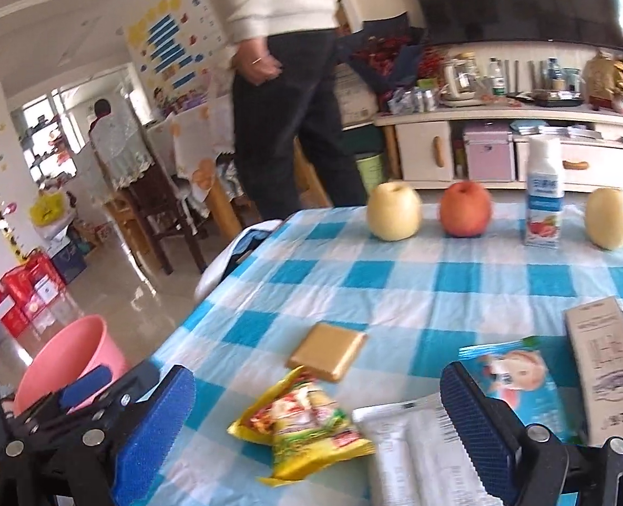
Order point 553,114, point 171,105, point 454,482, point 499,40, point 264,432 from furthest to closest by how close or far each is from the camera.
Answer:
point 171,105 > point 499,40 > point 553,114 > point 264,432 > point 454,482

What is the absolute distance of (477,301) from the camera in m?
0.300

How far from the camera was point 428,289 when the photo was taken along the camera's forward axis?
341mm

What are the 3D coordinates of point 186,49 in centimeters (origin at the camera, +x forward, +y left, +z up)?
(198.6, 94.9, 157.0)

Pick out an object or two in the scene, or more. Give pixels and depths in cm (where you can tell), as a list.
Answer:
- white wrapper (424,484): 15.3 cm
- grey carton (608,368)
- gold square packet (326,352): 29.7 cm
- small bottle (543,195): 30.3 cm
- blue checked tablecloth (424,279): 35.9 cm
- blue wrapper (518,379): 18.4 cm

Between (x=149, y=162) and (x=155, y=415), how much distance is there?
54.50 inches

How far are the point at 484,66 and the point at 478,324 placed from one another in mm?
1557

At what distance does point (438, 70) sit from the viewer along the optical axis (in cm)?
130.8

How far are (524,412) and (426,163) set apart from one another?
4.655 feet

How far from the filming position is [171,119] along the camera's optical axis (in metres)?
1.300

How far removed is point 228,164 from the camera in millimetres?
1616

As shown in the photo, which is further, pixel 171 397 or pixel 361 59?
pixel 361 59

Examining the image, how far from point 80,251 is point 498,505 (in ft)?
11.705

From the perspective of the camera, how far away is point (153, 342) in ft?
4.127

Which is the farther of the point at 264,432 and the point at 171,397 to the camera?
the point at 264,432

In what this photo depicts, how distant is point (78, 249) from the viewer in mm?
2661

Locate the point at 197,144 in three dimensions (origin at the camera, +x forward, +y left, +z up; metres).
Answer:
(1.381, 0.527, 0.508)

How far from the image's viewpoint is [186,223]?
59.04 inches
